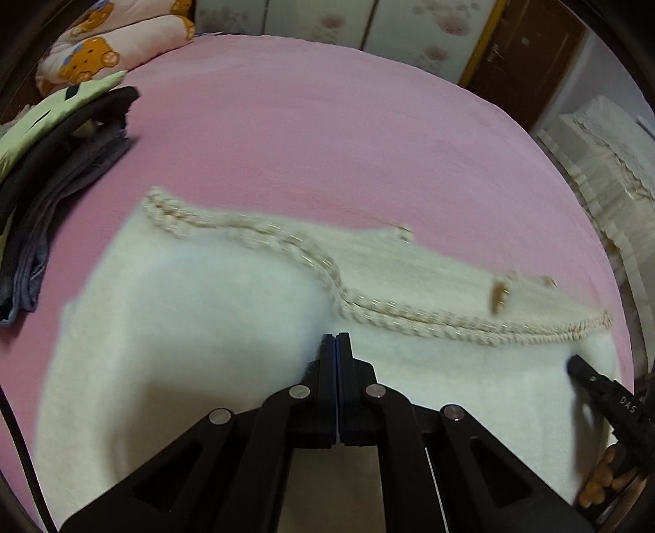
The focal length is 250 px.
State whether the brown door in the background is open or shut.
It looks shut.
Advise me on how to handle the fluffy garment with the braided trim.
Grip it gently, avoiding snagging the trim.
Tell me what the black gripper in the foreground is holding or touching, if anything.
Its closed jaws are over the cream garment, but it's not clear whether they are touching it.
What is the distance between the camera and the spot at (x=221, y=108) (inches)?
It's 9.9 in away.
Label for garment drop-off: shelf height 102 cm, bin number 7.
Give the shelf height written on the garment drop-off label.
The shelf height on the label is 102 cm.
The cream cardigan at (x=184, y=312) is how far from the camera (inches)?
About 4.2 in.
